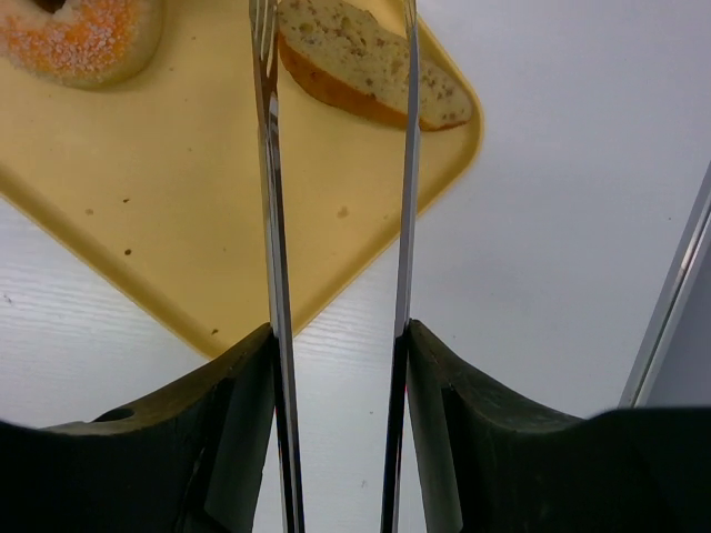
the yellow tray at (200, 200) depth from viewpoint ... 0.25 m
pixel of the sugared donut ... (77, 33)
